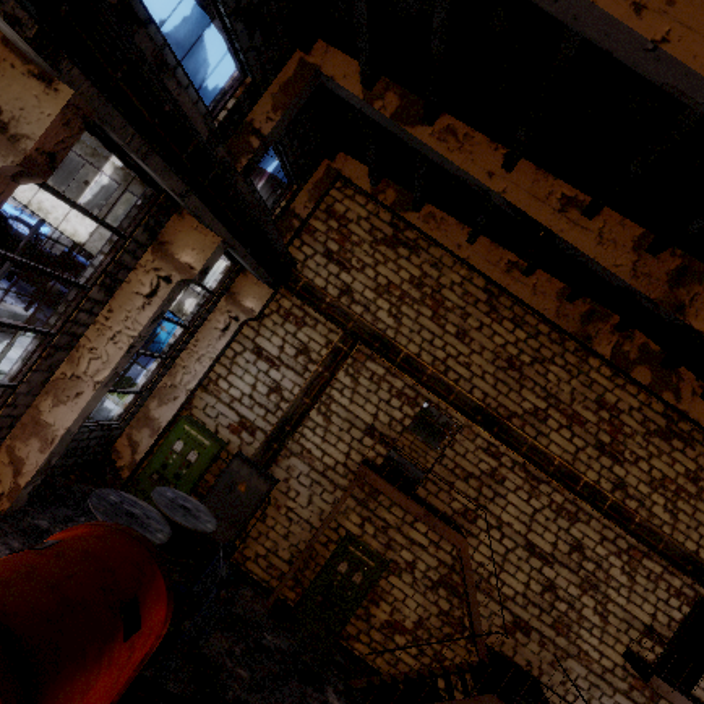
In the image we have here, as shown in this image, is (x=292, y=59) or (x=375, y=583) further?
(x=375, y=583)

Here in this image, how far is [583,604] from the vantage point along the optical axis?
13013mm

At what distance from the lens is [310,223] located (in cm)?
1462

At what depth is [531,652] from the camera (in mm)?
12984

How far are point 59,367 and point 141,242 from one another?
8.98 feet

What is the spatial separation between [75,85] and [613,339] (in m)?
12.6

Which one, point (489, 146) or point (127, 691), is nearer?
point (127, 691)

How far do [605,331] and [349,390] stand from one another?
696 centimetres

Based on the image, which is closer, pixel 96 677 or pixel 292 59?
pixel 96 677

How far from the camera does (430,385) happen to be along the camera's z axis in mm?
13825

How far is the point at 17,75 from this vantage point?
5421mm

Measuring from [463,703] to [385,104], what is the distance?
11918 millimetres

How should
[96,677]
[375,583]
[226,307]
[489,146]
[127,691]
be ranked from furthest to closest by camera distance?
[226,307]
[375,583]
[489,146]
[127,691]
[96,677]

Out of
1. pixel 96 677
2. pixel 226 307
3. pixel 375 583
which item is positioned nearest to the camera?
pixel 96 677

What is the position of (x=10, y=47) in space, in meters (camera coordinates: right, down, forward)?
(-3.32, -2.96, 5.45)

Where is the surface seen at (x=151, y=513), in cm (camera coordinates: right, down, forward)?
(-379, 310, 1002)

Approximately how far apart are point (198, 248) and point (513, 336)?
27.5ft

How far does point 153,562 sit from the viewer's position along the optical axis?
7.24 m

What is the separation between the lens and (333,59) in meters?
10.0

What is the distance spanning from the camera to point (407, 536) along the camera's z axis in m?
13.5

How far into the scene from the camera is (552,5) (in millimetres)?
5420

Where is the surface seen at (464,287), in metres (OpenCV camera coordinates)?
(3.12, -1.72, 14.12)

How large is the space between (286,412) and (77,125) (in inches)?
369
